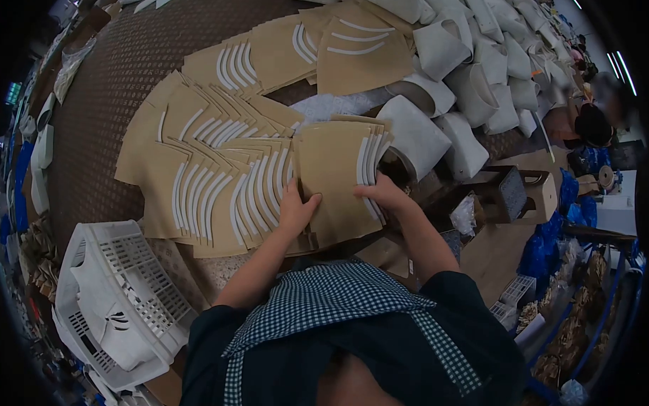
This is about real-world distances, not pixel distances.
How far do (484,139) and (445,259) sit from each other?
539 mm

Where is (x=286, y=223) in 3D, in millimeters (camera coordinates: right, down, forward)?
(-75, 40, 426)

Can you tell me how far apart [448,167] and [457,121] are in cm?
14.0

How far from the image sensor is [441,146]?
495 mm

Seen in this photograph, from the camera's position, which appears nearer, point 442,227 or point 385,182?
point 385,182

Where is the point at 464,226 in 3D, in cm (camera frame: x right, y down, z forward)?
(77.1, 13.1, 101.6)

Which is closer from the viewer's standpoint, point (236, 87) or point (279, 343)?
point (279, 343)

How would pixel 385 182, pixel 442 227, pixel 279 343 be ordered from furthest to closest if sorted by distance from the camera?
1. pixel 442 227
2. pixel 385 182
3. pixel 279 343

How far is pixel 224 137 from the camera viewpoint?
51.5 cm

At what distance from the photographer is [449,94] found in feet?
1.63

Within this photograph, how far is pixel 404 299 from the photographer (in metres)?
0.25

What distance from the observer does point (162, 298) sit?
42.0cm

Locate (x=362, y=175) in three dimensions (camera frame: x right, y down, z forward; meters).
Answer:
(0.082, -0.060, 0.467)

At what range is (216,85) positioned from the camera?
0.50 metres

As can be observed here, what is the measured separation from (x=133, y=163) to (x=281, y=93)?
52.2cm

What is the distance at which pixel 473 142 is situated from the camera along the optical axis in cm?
51.4

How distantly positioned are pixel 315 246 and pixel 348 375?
0.35m

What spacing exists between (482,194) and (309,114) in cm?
120.0

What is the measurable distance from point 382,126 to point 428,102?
271 mm

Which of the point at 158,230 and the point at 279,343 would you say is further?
the point at 158,230

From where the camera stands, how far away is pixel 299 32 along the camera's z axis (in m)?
0.51

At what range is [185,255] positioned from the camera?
1.632ft

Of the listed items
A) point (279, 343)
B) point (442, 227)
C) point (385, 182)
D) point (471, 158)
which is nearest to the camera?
point (279, 343)
